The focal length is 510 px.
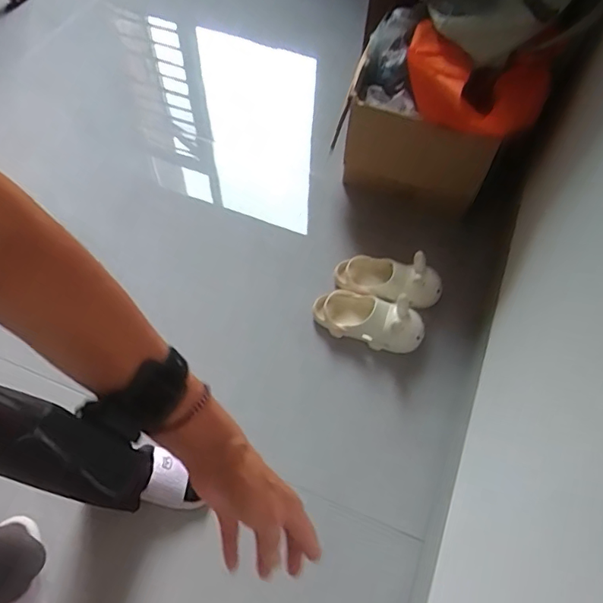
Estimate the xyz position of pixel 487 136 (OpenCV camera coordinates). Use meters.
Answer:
(0.371, -0.330, 1.015)

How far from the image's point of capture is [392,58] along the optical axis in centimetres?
114.5

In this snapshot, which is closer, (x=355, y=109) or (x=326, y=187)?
(x=355, y=109)

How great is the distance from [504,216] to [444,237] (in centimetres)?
16.3

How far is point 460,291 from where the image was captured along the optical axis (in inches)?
50.87

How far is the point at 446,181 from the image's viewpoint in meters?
1.14

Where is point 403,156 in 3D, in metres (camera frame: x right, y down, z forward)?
(0.233, -0.332, 1.161)

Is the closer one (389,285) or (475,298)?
(389,285)

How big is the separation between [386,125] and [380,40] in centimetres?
20.7

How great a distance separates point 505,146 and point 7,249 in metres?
1.05

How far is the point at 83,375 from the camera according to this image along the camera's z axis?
0.32 meters

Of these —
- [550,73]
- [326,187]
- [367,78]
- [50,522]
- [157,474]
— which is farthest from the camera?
[326,187]

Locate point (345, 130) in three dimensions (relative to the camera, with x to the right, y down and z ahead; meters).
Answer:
(0.105, -0.404, 1.200)

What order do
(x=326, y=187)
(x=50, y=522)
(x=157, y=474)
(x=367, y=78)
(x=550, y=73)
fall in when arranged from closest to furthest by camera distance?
1. (x=157, y=474)
2. (x=50, y=522)
3. (x=550, y=73)
4. (x=367, y=78)
5. (x=326, y=187)

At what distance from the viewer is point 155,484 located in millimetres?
874

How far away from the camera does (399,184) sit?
122.5 cm

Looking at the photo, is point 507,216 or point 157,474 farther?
point 507,216

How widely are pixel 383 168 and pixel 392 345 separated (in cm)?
44.4

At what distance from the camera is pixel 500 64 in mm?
1061

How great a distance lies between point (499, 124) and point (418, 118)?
0.16 meters

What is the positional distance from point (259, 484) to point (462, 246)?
1.02 meters

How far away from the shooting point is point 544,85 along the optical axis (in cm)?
109.2

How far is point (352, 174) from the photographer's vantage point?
4.165 ft
